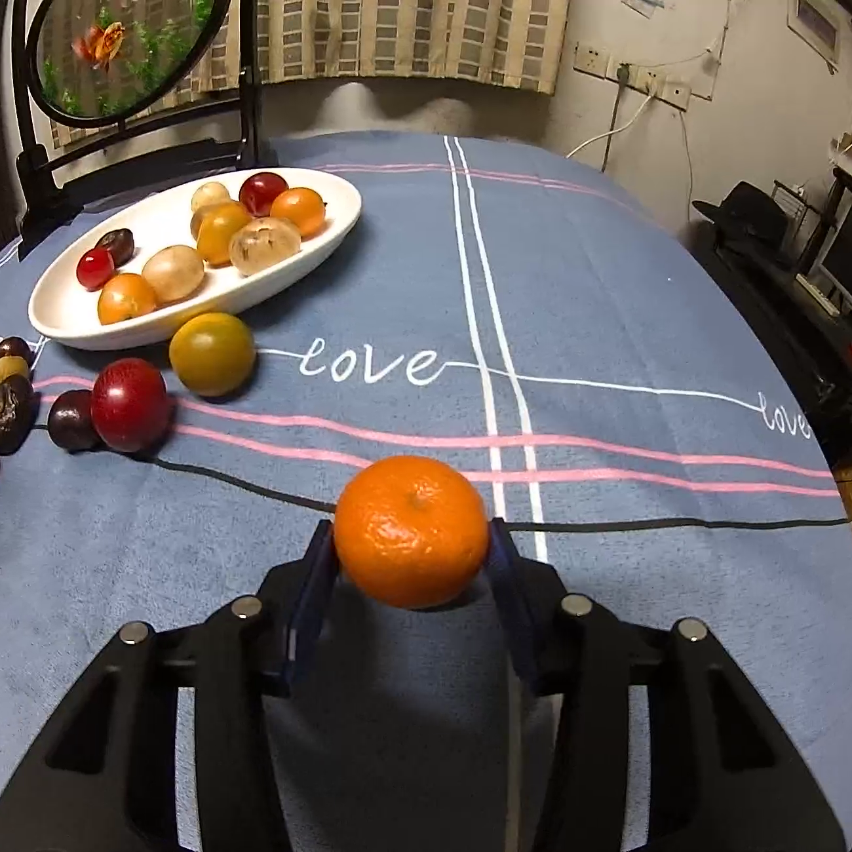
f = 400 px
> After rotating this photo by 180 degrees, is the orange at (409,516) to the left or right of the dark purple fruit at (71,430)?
left
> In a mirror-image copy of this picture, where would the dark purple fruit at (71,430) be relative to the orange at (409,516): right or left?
right
